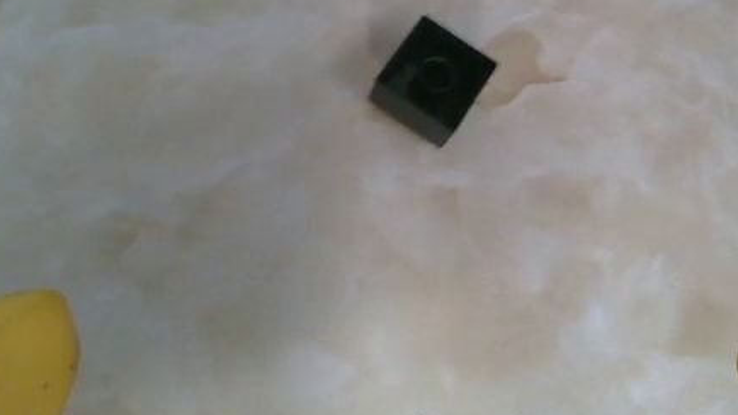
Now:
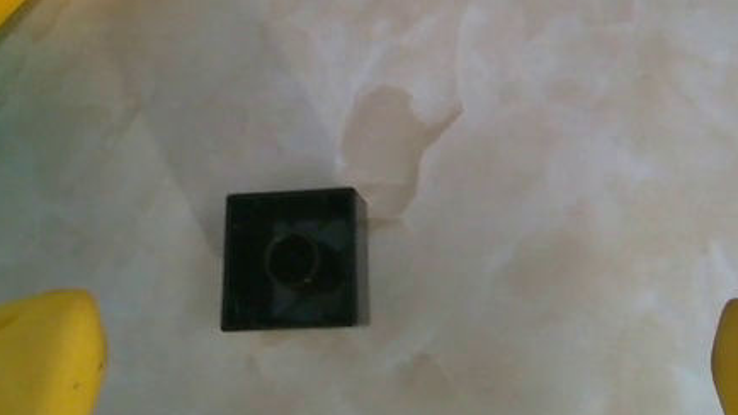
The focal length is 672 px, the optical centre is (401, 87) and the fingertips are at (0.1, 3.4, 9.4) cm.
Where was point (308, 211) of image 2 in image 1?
[457, 60]
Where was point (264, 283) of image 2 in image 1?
[410, 75]
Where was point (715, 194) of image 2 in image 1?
[678, 230]
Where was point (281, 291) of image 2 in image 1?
[406, 91]
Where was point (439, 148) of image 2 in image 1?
[539, 89]
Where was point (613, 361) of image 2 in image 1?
[561, 271]
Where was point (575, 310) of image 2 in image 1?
[558, 230]
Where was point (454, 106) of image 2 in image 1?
[564, 73]
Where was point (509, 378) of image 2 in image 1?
[497, 238]
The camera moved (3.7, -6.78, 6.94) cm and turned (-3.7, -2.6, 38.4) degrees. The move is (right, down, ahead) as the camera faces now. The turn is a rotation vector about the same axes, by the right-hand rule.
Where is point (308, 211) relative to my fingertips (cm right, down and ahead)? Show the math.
Match in image 1: (457, 60)
Lens distortion: small
Corrected for the turn = (457, 60) rotated by (3.7, 2.6, -38.4) degrees = (443, -20)
Shift in y = -20 - 211 = -231 px
Pixels from centre = -20 - 87 = -107 px
Depth = (focal length × move down - pixels from centre × move ahead) / shift = (672 × (-6.78) - (-107) × 6.94) / (-231) = (-4556.16 - (-742.58)) / (-231) = -3813.58 / (-231) = 16.5 cm
Right of the camera = (x - centre x) × depth / focal length = (308 - 401) × 16.5 / 672 = -2.3 cm
Down from the camera = (y - centre y) × depth / focal length = (211 - 87) × 16.5 / 672 = 3.0 cm
From the fingertips = (right, down, depth) - fingertips = (-2.3, 3.0, 16.5) - (0.1, 3.4, 9.4) = (-2.4, -0.4, 7.1) cm
Would the fingertips close on that exact spot? no
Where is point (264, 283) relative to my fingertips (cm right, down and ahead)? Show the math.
Match in image 1: (410, 75)
Lens distortion: small
Corrected for the turn = (410, 75) rotated by (3.7, 2.6, -38.4) degrees = (415, 22)
Shift in y = 22 - 283 = -261 px
Pixels from centre = 22 - 87 = -65 px
Depth = (focal length × move down - pixels from centre × move ahead) / shift = (672 × (-6.78) - (-65) × 6.94) / (-261) = (-4556.16 - (-451.1)) / (-261) = -4105.06 / (-261) = 15.7 cm
Right of the camera = (x - centre x) × depth / focal length = (264 - 401) × 15.7 / 672 = -3.2 cm
Down from the camera = (y - centre y) × depth / focal length = (283 - 87) × 15.7 / 672 = 4.6 cm
From the fingertips = (right, down, depth) - fingertips = (-3.2, 4.6, 15.7) - (0.1, 3.4, 9.4) = (-3.3, 1.2, 6.3) cm
Would the fingertips close on that exact spot? no
